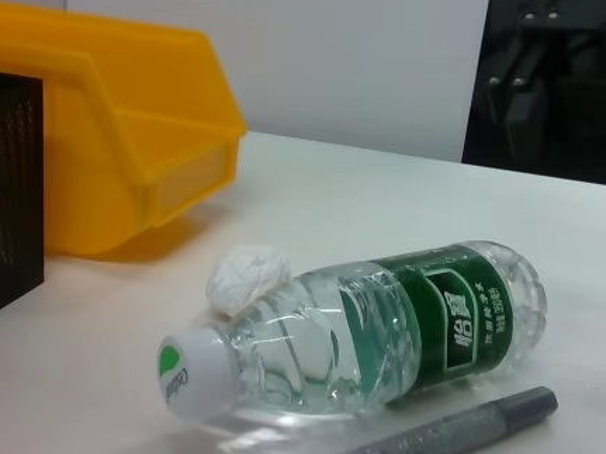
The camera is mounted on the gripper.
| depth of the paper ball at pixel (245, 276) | 42.0 centimetres |
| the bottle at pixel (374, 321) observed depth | 33.8 centimetres |
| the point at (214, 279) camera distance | 42.4 centimetres |
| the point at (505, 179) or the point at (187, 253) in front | The point at (187, 253) |
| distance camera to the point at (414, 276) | 36.1 centimetres |
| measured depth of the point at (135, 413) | 35.0 centimetres |
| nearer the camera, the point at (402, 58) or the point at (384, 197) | The point at (384, 197) |
